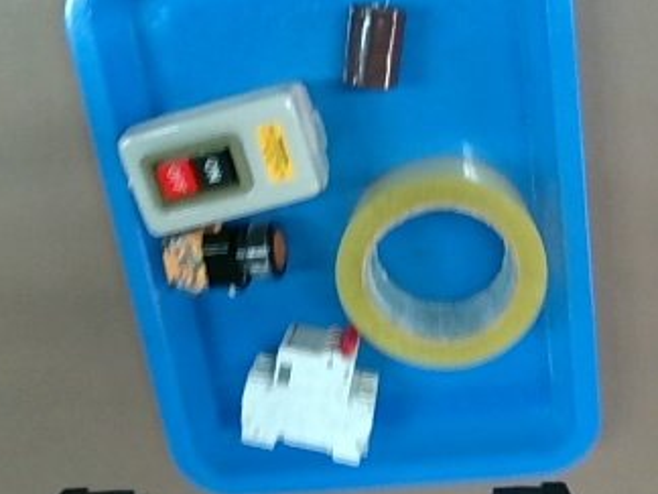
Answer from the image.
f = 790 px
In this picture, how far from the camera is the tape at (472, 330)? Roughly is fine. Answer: Approximately 44 centimetres.
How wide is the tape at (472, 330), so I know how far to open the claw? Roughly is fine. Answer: About 11 centimetres.
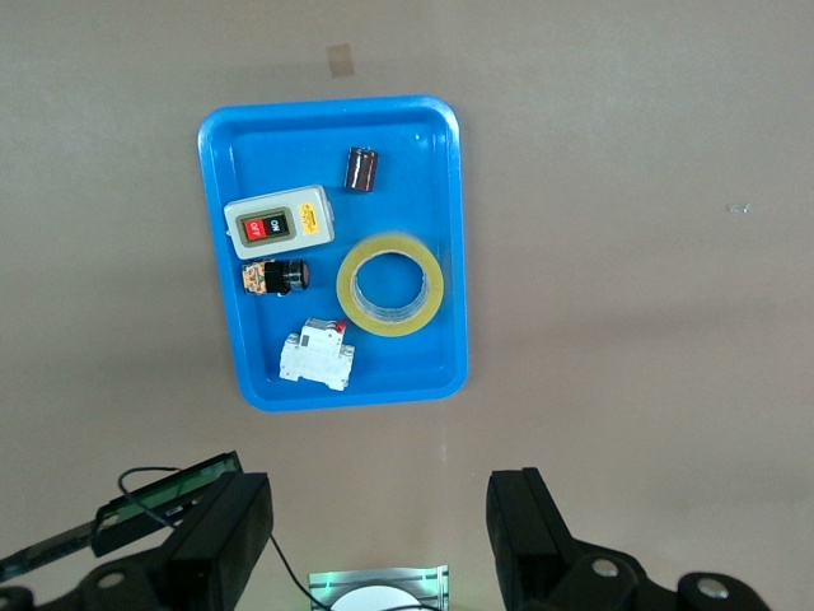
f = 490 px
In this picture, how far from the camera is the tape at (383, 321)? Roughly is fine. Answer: Approximately 54 centimetres.
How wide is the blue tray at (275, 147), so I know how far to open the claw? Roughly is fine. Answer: About 26 centimetres.
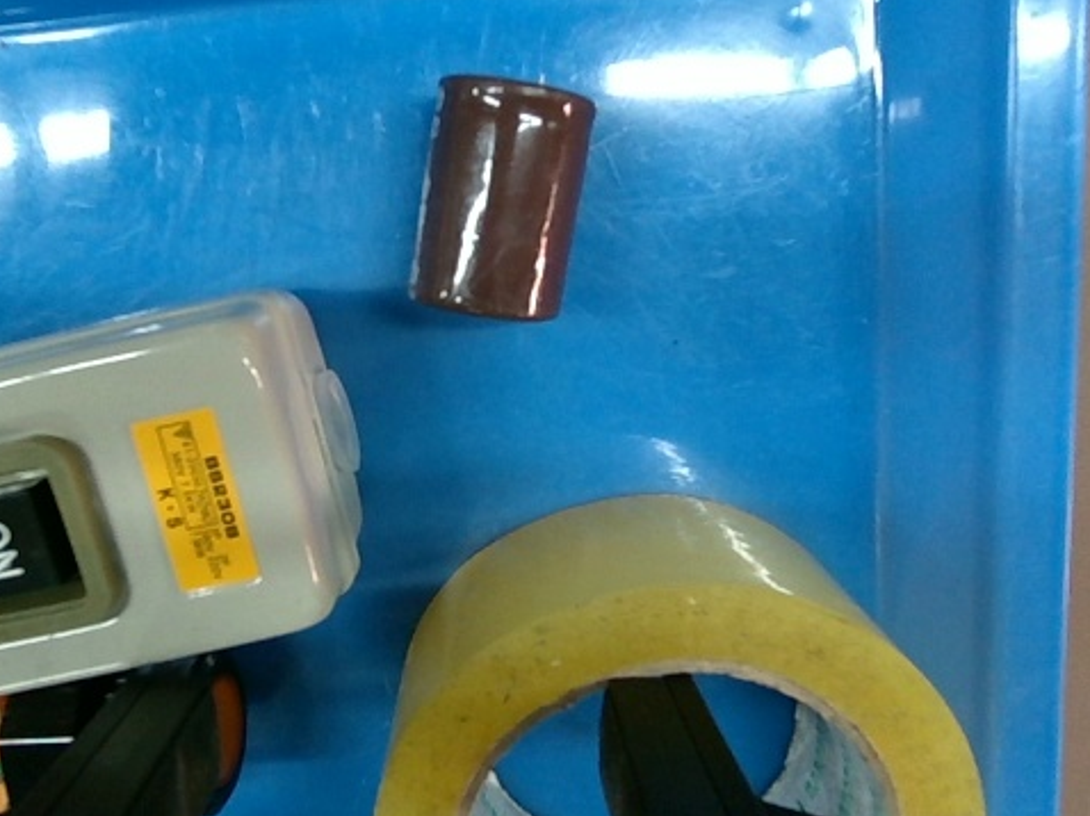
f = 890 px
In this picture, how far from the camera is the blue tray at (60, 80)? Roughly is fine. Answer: Approximately 18 centimetres.
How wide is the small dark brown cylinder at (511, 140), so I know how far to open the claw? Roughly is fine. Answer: About 3 centimetres.
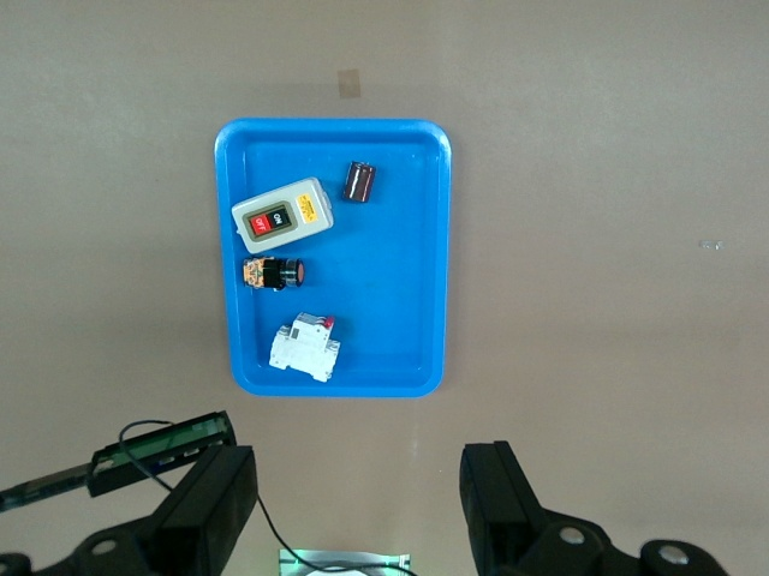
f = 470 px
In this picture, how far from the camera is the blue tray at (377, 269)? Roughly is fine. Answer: Approximately 58 centimetres.
